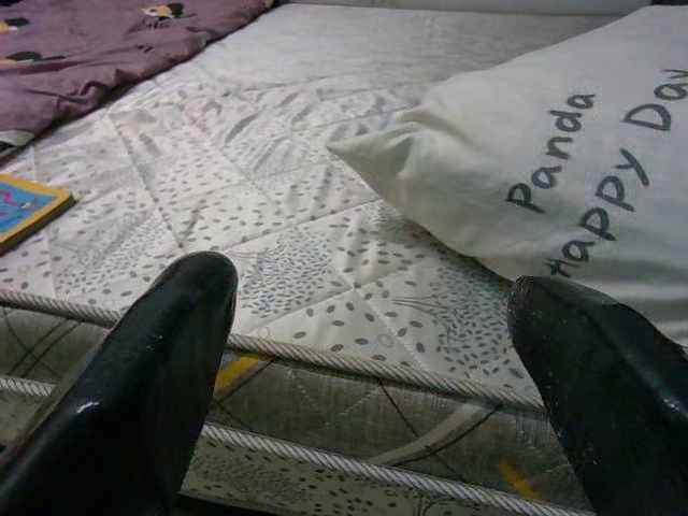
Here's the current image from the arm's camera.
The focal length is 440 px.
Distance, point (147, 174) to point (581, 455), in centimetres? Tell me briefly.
My estimate is 50.8 centimetres.
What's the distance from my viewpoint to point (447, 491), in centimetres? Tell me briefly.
About 29.0 centimetres.
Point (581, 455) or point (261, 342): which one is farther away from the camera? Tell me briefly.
Point (261, 342) is further.
